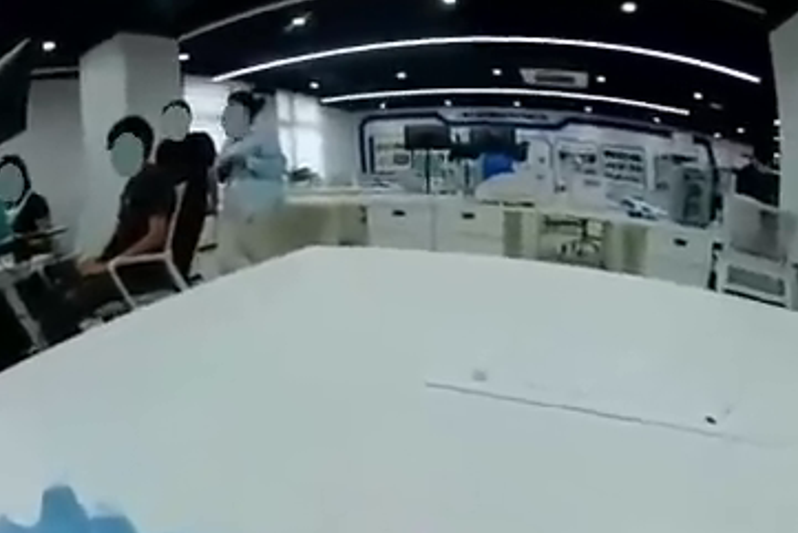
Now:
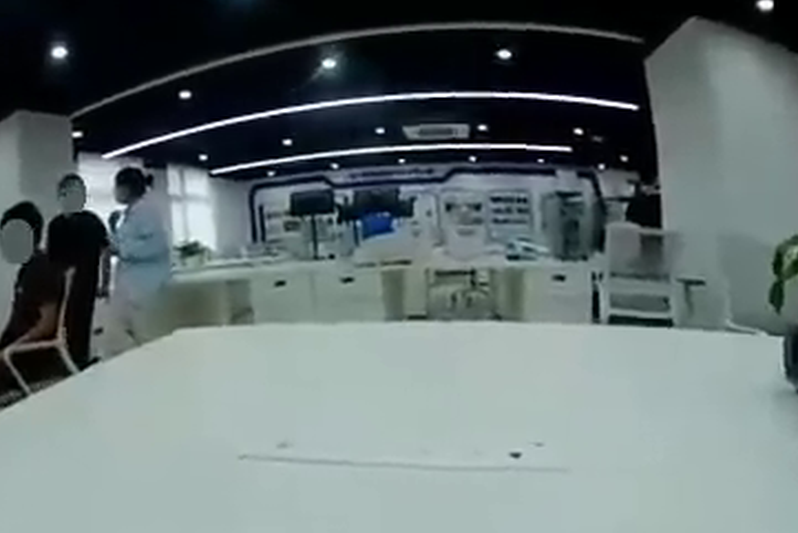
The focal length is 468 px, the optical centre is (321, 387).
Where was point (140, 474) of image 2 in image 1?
[312, 392]
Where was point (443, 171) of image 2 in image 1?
[556, 119]
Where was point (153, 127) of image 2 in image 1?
[264, 52]
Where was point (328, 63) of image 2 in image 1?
out of view
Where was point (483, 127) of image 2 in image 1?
[601, 79]
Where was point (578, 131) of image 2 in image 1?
[697, 96]
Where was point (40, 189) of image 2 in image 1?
[146, 109]
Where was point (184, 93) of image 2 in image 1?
[297, 21]
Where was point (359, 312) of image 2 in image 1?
[479, 249]
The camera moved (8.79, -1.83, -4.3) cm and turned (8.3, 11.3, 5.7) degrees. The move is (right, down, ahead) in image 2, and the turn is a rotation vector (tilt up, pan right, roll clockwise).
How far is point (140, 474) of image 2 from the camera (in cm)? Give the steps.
Match in image 1: (312, 392)
Lens distortion: too large to triangulate
Depth by eye ≈ 39.0 cm
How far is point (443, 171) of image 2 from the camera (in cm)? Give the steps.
Match in image 1: (556, 119)
Lens distortion: too large to triangulate
Depth by eye ≈ 494.1 cm
